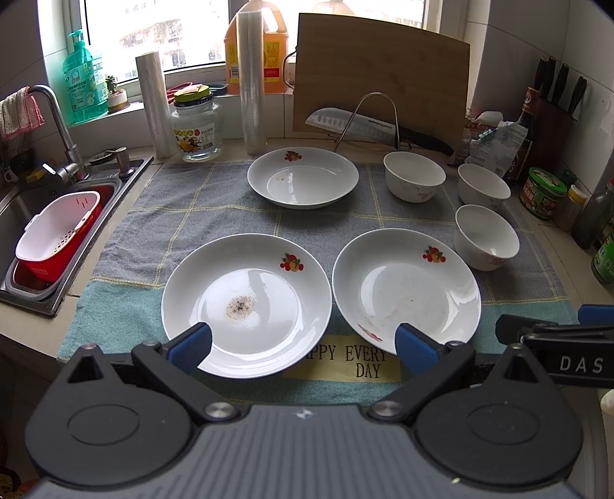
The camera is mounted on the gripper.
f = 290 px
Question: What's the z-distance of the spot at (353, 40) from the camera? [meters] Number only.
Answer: 0.425

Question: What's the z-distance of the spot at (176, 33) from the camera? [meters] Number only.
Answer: 0.534

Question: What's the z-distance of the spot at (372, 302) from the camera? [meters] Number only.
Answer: 0.323

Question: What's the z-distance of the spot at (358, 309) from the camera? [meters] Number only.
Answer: 0.314

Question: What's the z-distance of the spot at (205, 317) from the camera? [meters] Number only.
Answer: 0.301

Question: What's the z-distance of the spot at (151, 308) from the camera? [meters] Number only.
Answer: 0.313

